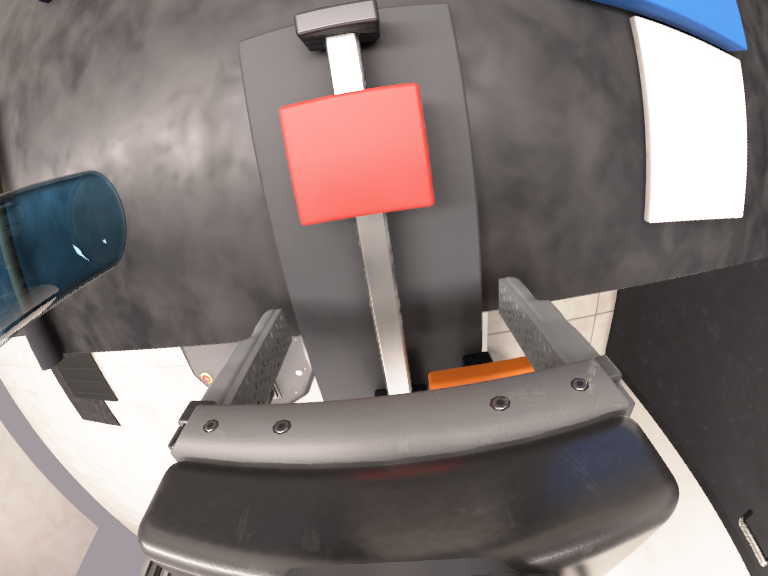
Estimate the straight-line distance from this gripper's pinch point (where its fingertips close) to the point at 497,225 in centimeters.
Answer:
7.7

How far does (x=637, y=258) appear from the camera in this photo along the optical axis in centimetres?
18.0

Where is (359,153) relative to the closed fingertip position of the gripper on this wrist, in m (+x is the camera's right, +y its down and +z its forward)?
(-0.013, -0.063, -0.047)

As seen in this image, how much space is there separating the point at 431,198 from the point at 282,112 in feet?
0.222

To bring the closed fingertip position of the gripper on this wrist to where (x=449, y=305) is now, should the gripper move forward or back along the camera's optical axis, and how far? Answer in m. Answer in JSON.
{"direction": "forward", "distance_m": 0.019}

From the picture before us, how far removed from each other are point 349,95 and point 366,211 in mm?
46

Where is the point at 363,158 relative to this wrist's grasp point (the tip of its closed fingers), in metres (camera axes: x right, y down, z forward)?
(-0.012, -0.061, -0.047)

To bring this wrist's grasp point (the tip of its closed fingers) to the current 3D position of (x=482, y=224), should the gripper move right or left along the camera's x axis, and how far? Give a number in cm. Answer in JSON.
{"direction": "right", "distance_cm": 5.1}

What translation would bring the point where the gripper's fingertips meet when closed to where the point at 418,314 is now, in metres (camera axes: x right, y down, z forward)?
(0.016, 0.003, 0.022)

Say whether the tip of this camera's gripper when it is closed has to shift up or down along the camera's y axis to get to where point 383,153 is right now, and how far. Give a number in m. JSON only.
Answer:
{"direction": "up", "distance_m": 0.063}

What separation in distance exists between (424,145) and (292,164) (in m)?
0.051

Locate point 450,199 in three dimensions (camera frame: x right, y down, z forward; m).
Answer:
(0.034, -0.045, 0.158)

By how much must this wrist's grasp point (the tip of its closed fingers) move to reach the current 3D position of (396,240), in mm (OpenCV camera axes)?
(3, -36, 4)

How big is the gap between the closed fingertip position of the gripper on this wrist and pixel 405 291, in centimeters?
2.0

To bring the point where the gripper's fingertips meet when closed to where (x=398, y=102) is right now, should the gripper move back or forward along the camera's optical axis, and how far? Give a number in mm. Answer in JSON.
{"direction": "back", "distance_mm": 56}

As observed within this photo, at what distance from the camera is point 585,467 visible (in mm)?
45

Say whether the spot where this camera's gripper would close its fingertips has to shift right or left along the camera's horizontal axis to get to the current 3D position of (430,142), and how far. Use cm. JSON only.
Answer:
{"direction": "right", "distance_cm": 1.9}

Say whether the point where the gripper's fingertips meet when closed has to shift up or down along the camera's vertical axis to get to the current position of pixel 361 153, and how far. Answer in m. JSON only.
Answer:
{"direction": "up", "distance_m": 0.063}

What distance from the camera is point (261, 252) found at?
0.591 ft

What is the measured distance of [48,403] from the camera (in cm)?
163.3
